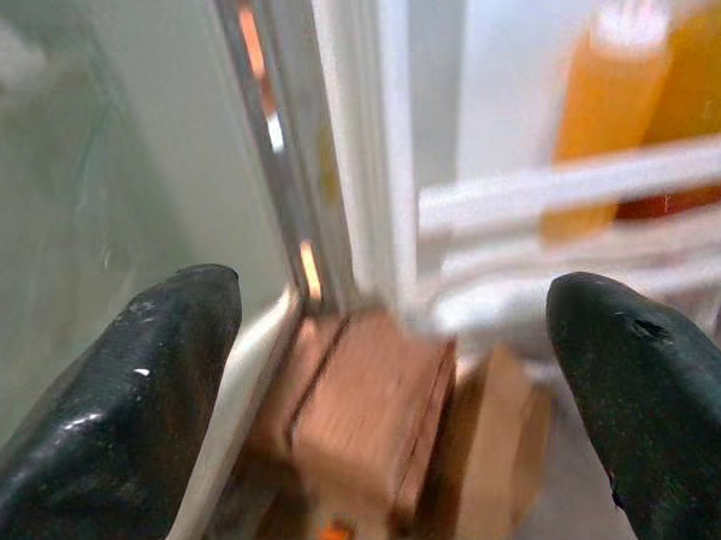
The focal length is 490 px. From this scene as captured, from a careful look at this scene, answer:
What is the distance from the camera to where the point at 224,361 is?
9.7cm

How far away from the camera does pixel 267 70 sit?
27.8cm

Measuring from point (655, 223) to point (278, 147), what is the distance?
0.259 metres

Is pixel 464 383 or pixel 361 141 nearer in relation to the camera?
pixel 361 141

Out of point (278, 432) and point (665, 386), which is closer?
point (665, 386)

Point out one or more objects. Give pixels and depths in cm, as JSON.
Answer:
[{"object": "bricks", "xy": [364, 414], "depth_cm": 41.6}]

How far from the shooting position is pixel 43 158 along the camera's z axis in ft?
0.910

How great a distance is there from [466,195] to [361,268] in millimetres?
128

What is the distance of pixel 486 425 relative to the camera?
533 millimetres

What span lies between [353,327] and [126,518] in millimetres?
405

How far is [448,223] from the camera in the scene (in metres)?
0.276

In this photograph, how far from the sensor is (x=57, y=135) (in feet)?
0.923

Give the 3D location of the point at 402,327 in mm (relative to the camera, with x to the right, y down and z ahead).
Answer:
(28, 39, 327)

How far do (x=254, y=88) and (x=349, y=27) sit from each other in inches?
4.50

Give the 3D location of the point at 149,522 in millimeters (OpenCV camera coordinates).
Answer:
(-29, 34, 66)

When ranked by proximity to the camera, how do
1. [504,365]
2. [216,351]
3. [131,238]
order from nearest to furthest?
[216,351] → [131,238] → [504,365]

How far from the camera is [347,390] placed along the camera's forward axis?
0.431 meters

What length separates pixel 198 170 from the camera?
346mm
